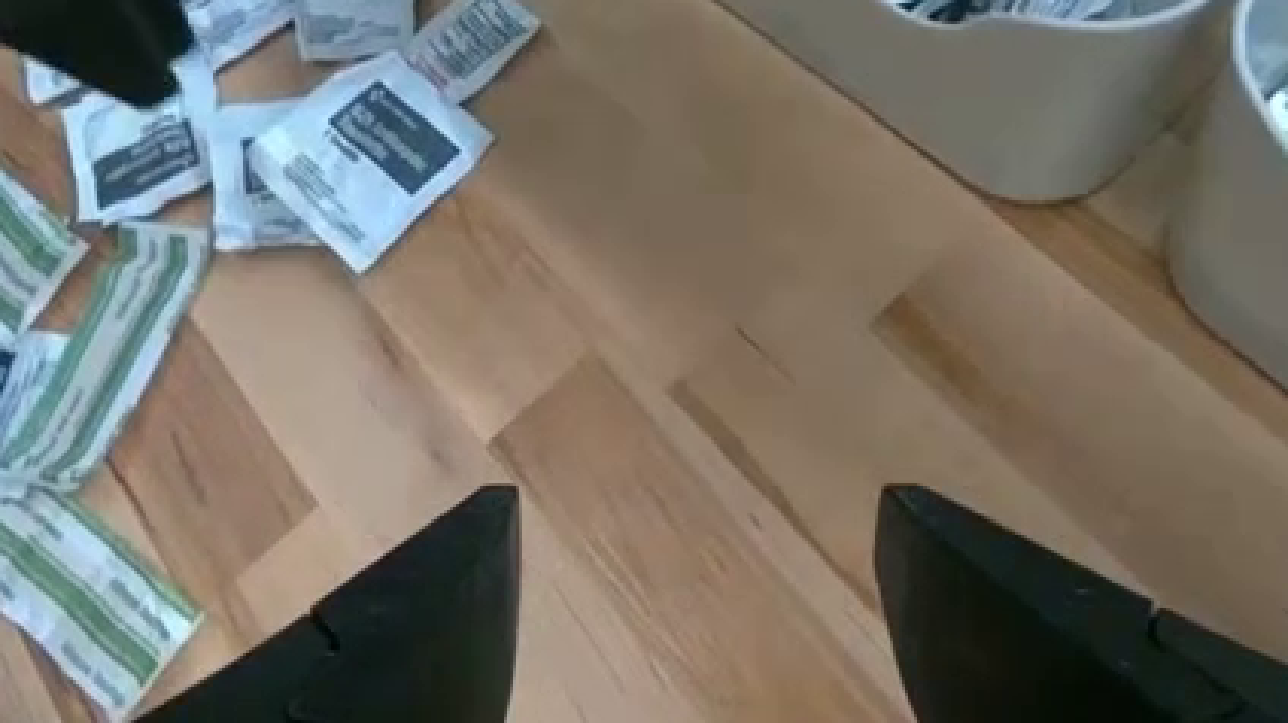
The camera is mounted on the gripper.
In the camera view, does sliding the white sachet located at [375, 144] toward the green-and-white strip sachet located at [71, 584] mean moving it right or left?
left
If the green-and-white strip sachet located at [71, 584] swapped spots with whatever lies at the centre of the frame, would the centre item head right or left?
left
